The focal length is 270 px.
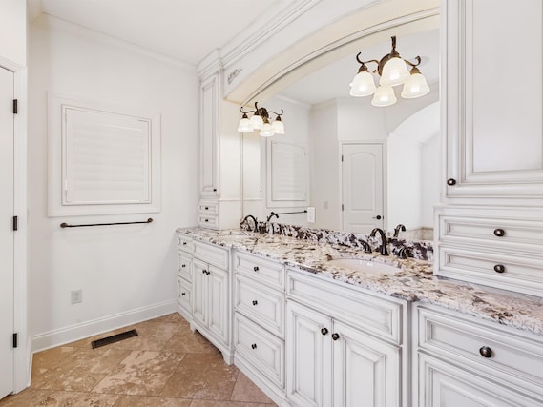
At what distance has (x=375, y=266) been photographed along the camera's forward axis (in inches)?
60.2

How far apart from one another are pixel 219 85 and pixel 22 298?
2.31 meters

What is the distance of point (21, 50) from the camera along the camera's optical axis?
176 centimetres

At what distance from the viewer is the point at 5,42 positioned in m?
1.70

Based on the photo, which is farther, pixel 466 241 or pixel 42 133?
pixel 42 133

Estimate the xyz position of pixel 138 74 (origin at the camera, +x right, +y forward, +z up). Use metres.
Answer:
(-1.31, 2.74, 1.27)

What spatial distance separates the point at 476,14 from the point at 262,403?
2184 mm

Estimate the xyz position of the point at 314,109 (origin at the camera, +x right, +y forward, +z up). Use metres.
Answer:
(0.37, 2.30, 0.80)

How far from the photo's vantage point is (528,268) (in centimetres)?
92

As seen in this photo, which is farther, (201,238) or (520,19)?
(201,238)

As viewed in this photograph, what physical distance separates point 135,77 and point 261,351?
8.88 ft

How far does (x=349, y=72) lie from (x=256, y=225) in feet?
5.08

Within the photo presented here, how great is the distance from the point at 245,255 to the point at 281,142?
1.18 meters

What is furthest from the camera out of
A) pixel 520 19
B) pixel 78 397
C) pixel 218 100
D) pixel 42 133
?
pixel 218 100

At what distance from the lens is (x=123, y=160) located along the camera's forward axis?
8.61 feet

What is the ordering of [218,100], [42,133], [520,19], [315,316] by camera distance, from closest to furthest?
1. [520,19]
2. [315,316]
3. [42,133]
4. [218,100]

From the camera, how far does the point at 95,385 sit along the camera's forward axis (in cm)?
184

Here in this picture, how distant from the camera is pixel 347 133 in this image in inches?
79.7

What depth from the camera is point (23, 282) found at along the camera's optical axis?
70.6 inches

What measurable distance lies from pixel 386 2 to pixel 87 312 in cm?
321

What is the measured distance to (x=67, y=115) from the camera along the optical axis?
235cm

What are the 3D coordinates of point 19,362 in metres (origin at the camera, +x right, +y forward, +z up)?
(-1.60, 1.78, -1.01)
